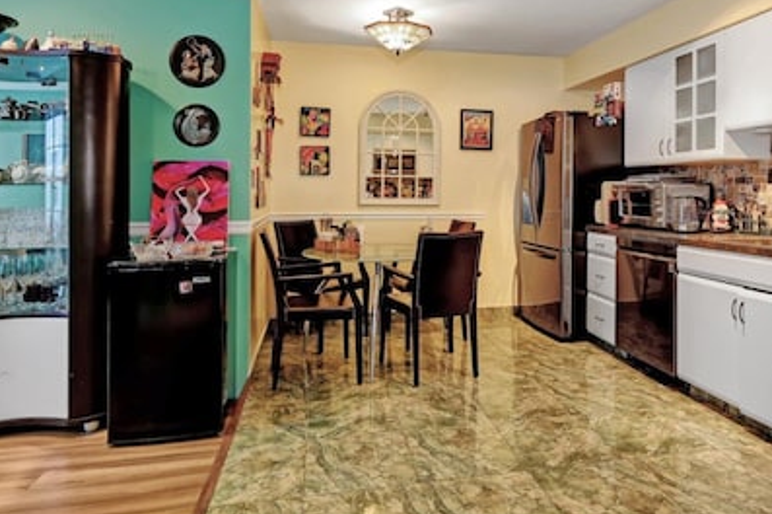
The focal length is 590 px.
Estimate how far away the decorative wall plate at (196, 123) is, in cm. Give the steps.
Opposite edges: (172, 125), (220, 125)
Actual size ~ 27.7 cm
Size in the image = 220 - 172 = 48 px
Distance = focal length * actual size / size in the image = 590 * 27.7 / 48 = 340.5 cm
